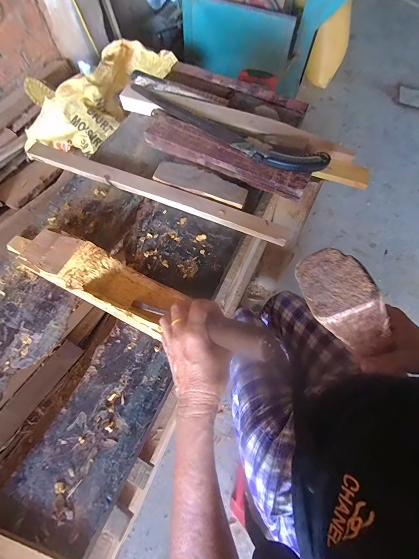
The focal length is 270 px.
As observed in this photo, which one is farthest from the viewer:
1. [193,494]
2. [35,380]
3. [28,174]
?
[28,174]

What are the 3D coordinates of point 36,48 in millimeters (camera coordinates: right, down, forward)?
(-851, -1133, 1309)

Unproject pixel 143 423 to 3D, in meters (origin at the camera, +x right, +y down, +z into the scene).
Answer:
(-0.098, 0.214, 0.397)

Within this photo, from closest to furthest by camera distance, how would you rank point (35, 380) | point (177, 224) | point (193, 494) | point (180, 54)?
point (193, 494), point (177, 224), point (35, 380), point (180, 54)

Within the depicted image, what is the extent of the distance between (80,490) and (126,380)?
148 millimetres

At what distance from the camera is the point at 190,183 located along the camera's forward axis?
1.813ft

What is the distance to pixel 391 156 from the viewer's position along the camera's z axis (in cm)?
166.8

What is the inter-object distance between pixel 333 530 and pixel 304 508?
0.13 metres

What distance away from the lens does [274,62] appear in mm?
1492

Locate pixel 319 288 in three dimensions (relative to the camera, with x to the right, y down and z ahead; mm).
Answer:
(70, 6, 170)

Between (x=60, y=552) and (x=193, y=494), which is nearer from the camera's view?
(x=193, y=494)

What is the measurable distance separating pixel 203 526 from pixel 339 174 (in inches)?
25.47

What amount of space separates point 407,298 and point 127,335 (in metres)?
1.34

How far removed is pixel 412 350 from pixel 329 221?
1255 millimetres

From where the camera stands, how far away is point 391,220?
1.42 metres

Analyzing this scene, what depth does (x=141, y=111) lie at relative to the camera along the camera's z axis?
2.169 feet

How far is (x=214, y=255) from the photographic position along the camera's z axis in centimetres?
51.4

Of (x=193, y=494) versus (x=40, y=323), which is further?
(x=40, y=323)

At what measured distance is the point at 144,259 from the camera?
1.658ft

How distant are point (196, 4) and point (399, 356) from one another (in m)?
1.84

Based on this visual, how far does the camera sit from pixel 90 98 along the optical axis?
107.9 cm

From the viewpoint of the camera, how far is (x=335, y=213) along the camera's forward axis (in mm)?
1401

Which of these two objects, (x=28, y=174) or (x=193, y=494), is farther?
(x=28, y=174)
